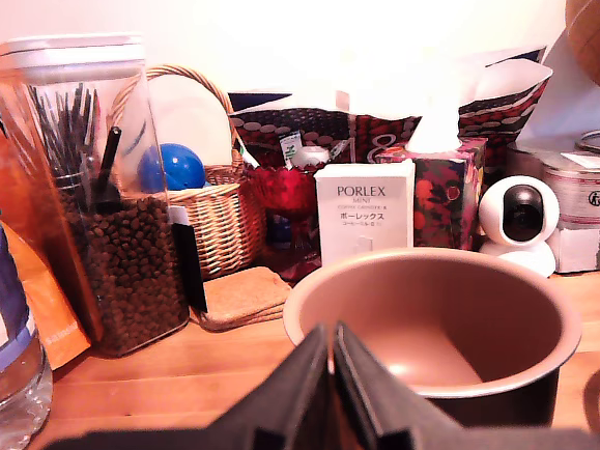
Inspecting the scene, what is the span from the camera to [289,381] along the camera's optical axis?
0.314ft

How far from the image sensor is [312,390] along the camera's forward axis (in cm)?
9.5

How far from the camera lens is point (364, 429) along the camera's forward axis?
83 mm

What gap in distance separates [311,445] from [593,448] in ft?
0.185

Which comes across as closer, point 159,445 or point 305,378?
point 159,445

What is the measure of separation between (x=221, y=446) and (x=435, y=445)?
0.025 meters

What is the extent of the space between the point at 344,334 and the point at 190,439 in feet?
0.222

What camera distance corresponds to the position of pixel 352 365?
102mm

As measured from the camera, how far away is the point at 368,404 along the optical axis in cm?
8.6

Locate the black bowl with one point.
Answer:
[436,338]

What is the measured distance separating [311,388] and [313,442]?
1.3 cm

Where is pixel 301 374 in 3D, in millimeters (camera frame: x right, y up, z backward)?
(0, -32, -99)

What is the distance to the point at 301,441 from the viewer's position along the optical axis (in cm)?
8.5

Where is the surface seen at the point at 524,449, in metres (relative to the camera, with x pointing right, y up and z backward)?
(0.025, -0.025, -0.053)

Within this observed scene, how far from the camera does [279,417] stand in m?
0.083

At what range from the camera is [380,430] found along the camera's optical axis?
0.076 m
